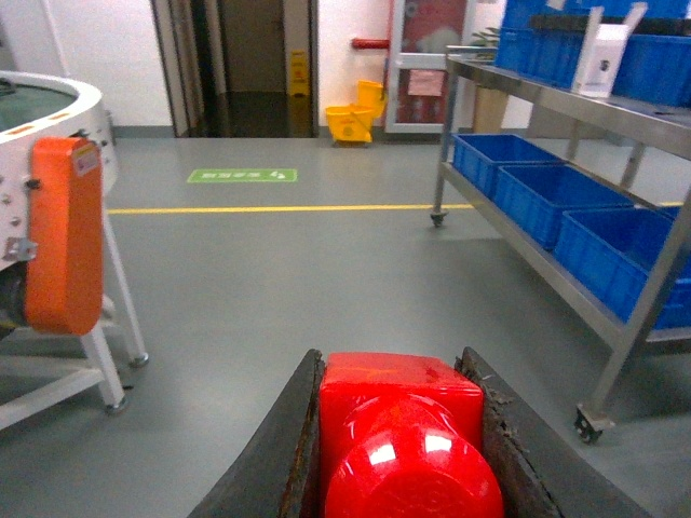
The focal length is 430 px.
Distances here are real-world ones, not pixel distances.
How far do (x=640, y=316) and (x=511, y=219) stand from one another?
73.0 centimetres

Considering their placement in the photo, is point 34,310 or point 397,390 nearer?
point 397,390

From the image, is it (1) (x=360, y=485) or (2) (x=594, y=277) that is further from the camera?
(2) (x=594, y=277)

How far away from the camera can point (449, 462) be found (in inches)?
2.44

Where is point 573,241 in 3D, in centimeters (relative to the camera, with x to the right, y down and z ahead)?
(69.8, -8.9, 135.6)

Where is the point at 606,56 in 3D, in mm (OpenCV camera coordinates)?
(766, -641, 1293)

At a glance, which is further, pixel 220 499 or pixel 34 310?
pixel 34 310

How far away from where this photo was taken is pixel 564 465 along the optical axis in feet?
0.221

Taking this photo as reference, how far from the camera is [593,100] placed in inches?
47.75

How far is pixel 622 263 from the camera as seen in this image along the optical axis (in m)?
1.162

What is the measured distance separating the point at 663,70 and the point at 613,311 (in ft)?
2.361

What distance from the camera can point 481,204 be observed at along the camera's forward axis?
6.263 feet

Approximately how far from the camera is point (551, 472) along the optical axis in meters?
0.066

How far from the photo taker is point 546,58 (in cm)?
161.0

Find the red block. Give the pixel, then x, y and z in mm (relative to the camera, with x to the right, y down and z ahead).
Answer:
(402,432), at (8, 26, 69)

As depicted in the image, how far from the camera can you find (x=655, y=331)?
1127 mm

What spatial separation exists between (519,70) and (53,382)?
6.634 feet

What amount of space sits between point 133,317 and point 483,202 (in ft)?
4.737
